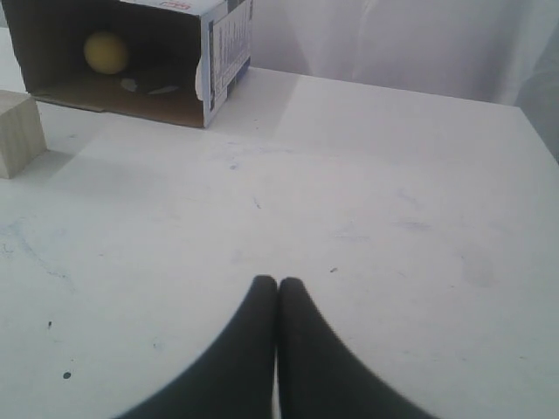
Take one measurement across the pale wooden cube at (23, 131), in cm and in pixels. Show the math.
Physical size ≈ 7.4 cm
Opposite edges: (23, 93), (23, 168)
Size in the image = 168 - 93 = 75 px
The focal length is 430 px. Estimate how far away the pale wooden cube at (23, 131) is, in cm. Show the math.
Distance from the camera = focal length * physical size / size in the image = 430 * 7.4 / 75 = 42.4 cm
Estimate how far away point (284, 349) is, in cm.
8.7
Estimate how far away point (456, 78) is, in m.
0.730
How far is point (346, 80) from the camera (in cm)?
76.3
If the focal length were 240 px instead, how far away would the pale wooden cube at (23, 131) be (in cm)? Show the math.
Distance from the camera = focal length * physical size / size in the image = 240 * 7.4 / 75 = 23.7 cm
